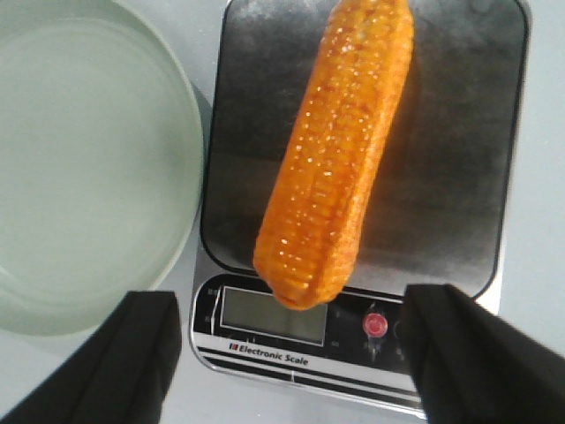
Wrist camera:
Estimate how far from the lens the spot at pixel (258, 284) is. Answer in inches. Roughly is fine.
~9 in
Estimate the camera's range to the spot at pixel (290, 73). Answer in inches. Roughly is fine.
~8 in
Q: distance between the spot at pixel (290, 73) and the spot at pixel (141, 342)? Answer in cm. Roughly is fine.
~15 cm
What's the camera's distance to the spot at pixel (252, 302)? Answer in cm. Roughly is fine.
~22 cm
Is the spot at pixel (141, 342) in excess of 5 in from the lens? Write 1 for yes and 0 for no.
0
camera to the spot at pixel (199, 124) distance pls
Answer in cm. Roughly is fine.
~22 cm
